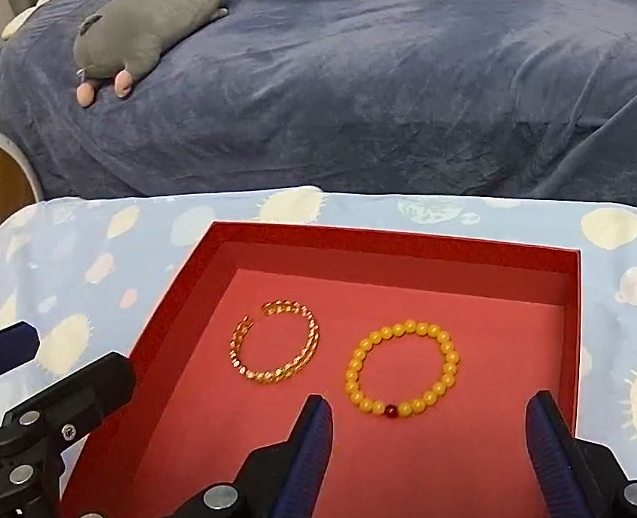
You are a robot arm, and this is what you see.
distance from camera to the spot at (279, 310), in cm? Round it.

31 cm

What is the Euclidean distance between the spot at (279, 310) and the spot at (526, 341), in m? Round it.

0.16 m

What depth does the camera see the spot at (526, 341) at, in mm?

241 mm

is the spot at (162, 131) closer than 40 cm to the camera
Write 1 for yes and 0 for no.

0

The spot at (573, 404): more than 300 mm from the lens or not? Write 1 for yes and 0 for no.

0

